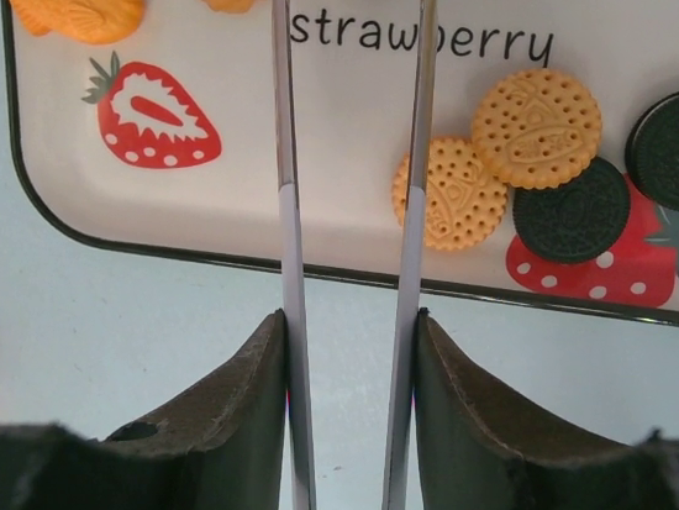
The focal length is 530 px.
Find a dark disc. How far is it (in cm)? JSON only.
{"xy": [570, 217], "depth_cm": 21.6}
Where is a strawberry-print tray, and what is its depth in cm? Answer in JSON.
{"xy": [141, 115], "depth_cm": 24.1}
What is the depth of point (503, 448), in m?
0.064
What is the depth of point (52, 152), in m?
0.252
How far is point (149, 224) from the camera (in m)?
0.256
